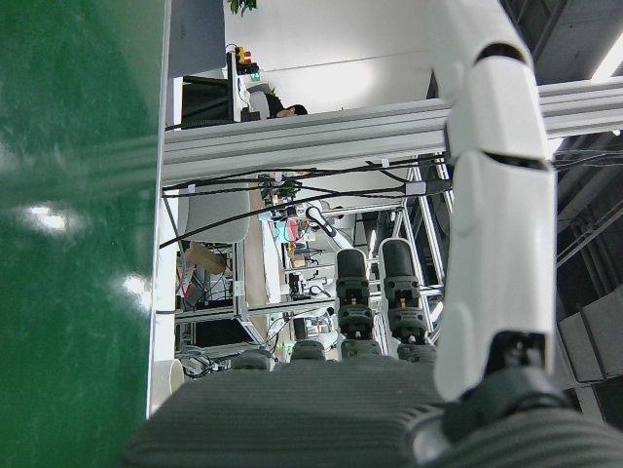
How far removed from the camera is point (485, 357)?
7.7 centimetres

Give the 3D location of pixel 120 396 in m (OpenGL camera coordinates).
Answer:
(-0.105, -0.086, -0.245)

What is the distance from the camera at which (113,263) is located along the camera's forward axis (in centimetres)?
25.7

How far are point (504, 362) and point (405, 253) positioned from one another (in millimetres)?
179

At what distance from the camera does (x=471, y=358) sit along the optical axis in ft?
0.256

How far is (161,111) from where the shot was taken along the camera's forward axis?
0.381 metres

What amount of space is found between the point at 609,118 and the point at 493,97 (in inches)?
21.11

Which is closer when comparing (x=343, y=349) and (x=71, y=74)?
(x=343, y=349)

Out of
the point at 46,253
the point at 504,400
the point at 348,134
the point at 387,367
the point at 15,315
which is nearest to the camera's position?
the point at 504,400

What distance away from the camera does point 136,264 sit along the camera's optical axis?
28.9cm

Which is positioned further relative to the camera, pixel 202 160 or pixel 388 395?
pixel 202 160

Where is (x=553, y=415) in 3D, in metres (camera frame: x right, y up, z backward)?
(0.035, -0.026, -0.066)

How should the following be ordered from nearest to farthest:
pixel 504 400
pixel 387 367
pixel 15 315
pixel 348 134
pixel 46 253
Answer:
pixel 504 400
pixel 387 367
pixel 15 315
pixel 46 253
pixel 348 134

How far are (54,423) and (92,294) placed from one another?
65 mm

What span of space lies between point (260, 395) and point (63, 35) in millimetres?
227

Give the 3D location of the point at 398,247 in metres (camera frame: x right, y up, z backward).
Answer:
(0.048, -0.006, -0.254)

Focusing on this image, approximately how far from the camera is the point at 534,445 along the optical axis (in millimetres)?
62

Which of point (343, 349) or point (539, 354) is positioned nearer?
point (539, 354)

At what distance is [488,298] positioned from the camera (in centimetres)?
7.7

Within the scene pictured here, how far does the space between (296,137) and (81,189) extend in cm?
32.8

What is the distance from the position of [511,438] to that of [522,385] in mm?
10

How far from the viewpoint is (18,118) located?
18.6cm

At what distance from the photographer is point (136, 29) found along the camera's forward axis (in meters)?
0.343
